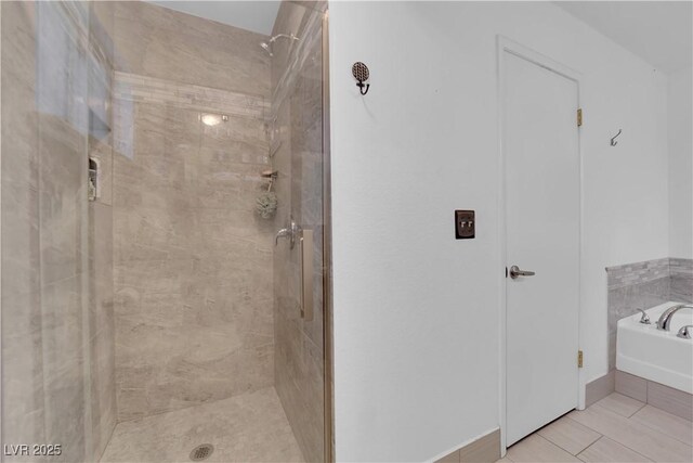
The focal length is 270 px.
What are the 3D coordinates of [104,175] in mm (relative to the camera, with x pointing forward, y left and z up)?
(1413, 1259, 293)

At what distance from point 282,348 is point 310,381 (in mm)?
450

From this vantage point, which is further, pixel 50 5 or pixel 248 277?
pixel 248 277

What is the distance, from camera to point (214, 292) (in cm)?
171

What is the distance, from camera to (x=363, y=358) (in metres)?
1.09

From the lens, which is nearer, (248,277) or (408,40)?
(408,40)

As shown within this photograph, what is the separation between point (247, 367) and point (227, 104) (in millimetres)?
1653

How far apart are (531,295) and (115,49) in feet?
8.72

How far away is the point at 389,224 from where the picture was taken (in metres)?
1.14

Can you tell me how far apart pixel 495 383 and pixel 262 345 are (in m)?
1.37

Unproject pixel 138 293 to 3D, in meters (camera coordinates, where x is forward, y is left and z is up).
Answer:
(1.56, 1.19, -0.35)

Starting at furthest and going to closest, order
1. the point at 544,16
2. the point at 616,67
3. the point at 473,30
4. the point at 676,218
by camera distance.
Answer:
the point at 676,218 > the point at 616,67 > the point at 544,16 > the point at 473,30

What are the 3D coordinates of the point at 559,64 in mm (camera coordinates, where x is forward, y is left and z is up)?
(1661, -1302, 1020)

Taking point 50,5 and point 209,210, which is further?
point 209,210

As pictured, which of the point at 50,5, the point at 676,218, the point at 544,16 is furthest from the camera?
the point at 676,218

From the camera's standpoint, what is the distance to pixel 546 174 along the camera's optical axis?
1606mm

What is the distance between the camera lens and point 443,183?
4.15ft

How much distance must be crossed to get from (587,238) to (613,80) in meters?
1.23

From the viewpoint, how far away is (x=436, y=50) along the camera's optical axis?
1.25 meters

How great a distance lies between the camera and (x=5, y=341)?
784 mm

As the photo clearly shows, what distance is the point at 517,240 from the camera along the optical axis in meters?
1.49

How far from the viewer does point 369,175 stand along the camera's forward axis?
3.60 feet

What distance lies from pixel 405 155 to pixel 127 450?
2.02 meters
